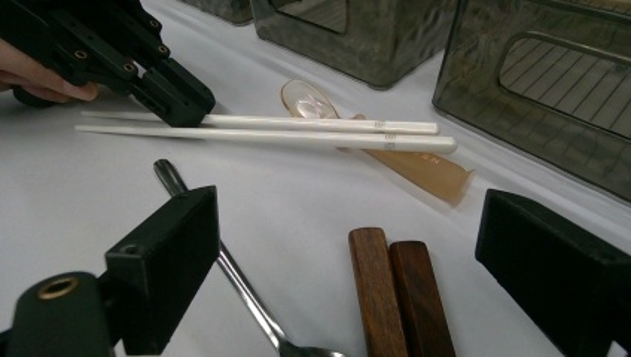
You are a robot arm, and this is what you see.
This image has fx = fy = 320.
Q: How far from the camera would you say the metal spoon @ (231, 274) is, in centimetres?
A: 15 centimetres.
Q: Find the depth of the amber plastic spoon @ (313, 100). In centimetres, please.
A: 23 centimetres.
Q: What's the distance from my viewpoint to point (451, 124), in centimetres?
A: 20 centimetres.
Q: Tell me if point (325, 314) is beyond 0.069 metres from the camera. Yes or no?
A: Yes.
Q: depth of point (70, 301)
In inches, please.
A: 2 inches.
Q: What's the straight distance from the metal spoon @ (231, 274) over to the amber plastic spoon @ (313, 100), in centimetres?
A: 13 centimetres.
